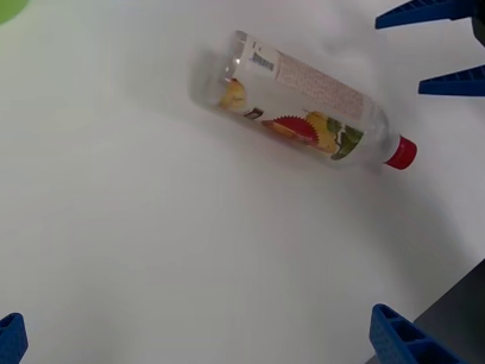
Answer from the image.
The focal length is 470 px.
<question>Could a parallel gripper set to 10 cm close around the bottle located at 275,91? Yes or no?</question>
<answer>Yes.</answer>
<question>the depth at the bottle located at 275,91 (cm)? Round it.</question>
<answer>40 cm.</answer>
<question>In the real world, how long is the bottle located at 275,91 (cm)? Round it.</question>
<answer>21 cm.</answer>
